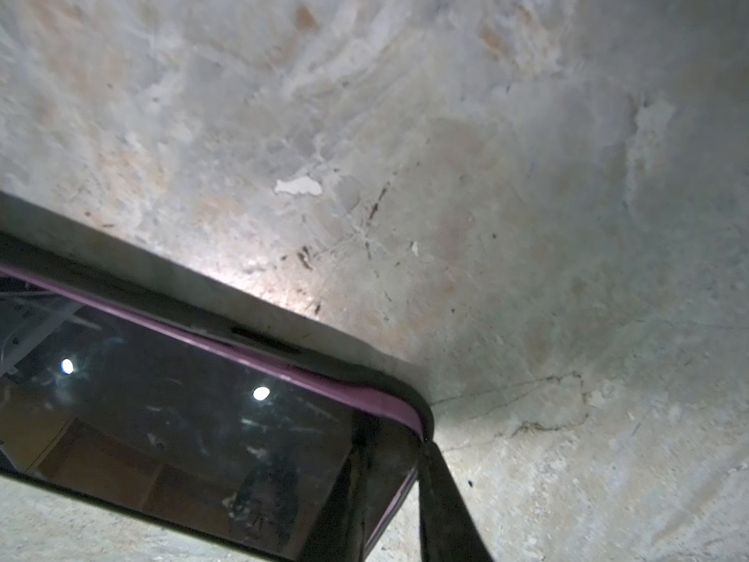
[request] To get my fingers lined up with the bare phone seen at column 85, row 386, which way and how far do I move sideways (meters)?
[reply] Probably 0.087 meters left.
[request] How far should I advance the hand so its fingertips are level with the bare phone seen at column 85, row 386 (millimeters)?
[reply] I'd say 13 millimeters.
